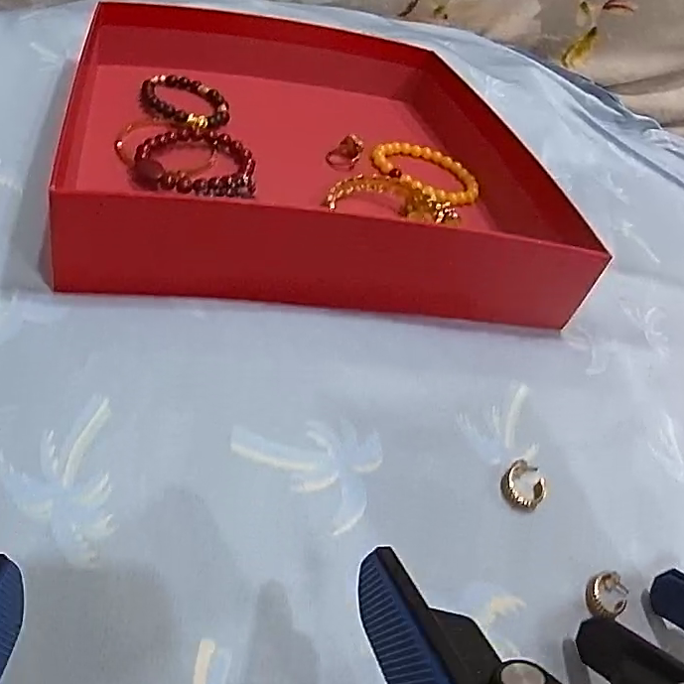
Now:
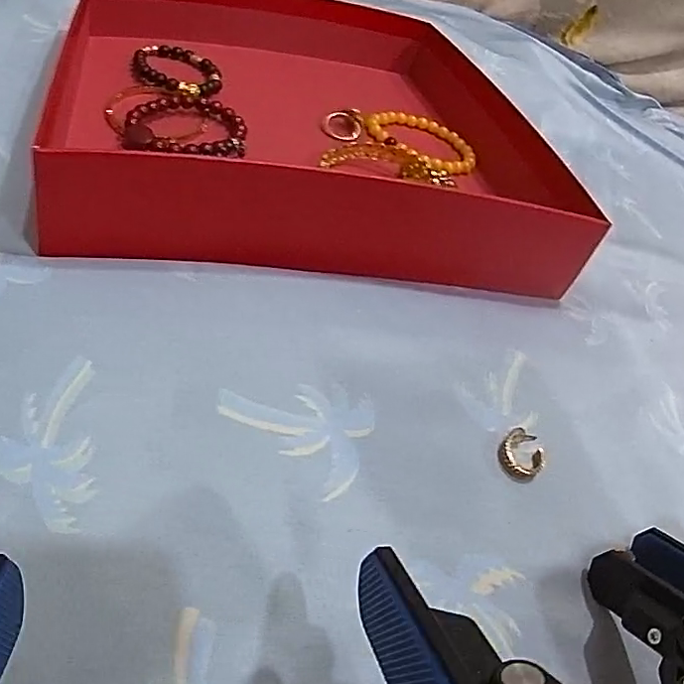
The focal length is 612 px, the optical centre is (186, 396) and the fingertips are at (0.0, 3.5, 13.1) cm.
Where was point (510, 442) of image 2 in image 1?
[512, 474]
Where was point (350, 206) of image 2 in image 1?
[357, 245]
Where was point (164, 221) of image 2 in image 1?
[176, 261]
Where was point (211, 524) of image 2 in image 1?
[223, 558]
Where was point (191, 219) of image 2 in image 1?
[203, 259]
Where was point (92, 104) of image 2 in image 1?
[103, 137]
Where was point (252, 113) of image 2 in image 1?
[259, 145]
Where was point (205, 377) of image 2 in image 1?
[216, 413]
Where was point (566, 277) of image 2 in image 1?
[567, 308]
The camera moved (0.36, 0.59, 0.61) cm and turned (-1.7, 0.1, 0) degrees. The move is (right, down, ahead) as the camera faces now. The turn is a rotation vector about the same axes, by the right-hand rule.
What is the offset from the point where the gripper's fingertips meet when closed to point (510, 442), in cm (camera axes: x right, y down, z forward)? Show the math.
Match in image 1: (512, 474)
Lens distortion: too large to triangulate
Depth ≈ 19.1 cm
Right of the camera ≈ 11.2 cm
Down from the camera ≈ 1.6 cm
Offset = (right, down, depth) − fingertips = (11.2, 1.6, 19.1) − (0.0, 3.5, 13.1) = (11.2, -1.9, 6.0) cm
Would the fingertips close on that exact spot? no
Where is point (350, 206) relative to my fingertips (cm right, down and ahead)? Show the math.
Match in image 1: (357, 245)
Lens distortion: too large to triangulate
Depth ≈ 20.6 cm
Right of the camera ≈ 5.9 cm
Down from the camera ≈ -6.8 cm
Offset = (right, down, depth) − fingertips = (5.9, -6.8, 20.6) − (0.0, 3.5, 13.1) = (5.9, -10.3, 7.5) cm
Would the fingertips close on that exact spot? no
